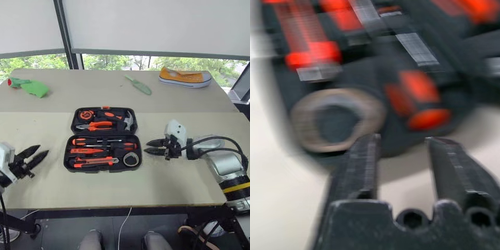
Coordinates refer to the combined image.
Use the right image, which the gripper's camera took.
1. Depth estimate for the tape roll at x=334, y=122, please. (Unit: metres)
0.157 meters
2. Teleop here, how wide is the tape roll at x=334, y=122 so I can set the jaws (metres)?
0.063 meters
